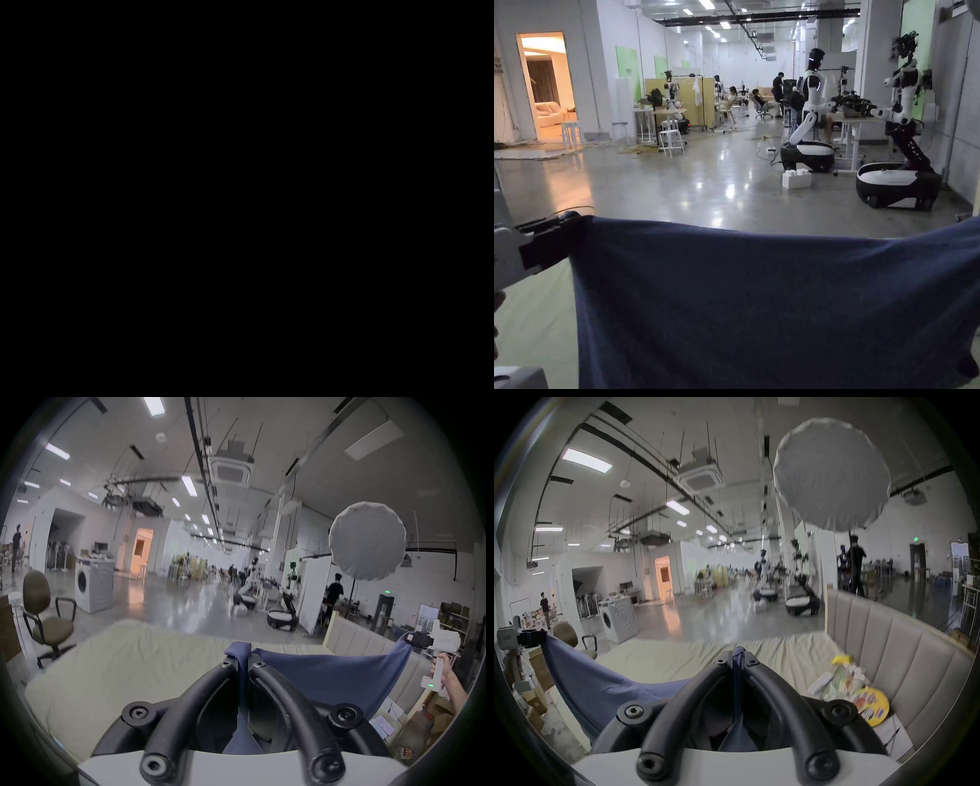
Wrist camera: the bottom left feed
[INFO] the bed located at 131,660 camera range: 0.6 m
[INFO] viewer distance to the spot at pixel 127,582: 4.0 m
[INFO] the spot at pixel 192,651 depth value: 0.9 m
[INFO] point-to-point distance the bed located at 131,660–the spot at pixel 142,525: 7.6 m
